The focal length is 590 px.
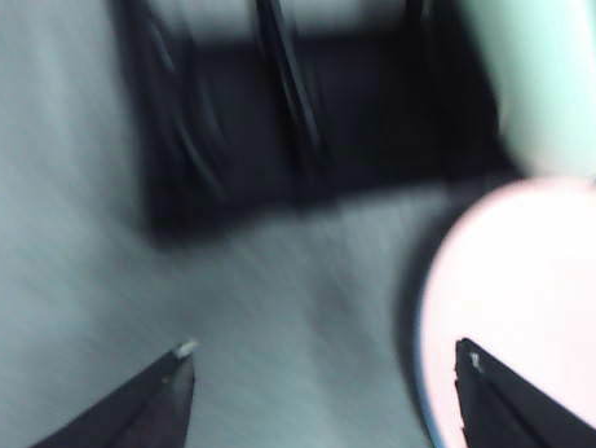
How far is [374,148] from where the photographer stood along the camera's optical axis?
340 mm

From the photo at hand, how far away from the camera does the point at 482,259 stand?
1.036 ft

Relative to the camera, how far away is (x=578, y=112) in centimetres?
22.7

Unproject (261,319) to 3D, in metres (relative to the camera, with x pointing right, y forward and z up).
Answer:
(-0.018, 0.299, -0.048)

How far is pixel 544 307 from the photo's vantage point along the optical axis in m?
0.322

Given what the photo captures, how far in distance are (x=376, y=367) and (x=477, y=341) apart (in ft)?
0.183

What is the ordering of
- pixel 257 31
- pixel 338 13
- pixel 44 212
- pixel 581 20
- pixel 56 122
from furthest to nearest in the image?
pixel 338 13 > pixel 257 31 > pixel 56 122 > pixel 44 212 > pixel 581 20

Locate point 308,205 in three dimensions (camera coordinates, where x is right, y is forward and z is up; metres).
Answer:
(0.006, 0.319, 0.010)

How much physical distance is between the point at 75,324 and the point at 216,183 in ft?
0.309

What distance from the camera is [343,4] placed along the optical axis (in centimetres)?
39.0

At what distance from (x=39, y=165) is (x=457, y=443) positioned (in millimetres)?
249

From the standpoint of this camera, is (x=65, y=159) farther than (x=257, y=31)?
No

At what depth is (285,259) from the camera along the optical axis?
313mm

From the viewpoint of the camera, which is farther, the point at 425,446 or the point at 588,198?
the point at 588,198

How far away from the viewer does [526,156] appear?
0.924ft

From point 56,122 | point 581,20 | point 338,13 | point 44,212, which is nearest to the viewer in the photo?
point 581,20

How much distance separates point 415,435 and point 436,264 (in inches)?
3.33

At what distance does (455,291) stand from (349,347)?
63 mm

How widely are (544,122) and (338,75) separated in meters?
0.147

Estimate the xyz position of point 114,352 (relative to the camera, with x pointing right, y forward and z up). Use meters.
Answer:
(-0.086, 0.282, -0.060)

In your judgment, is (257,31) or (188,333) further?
(257,31)

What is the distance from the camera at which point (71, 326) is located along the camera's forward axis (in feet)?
0.931

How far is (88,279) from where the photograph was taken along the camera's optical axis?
0.293 meters
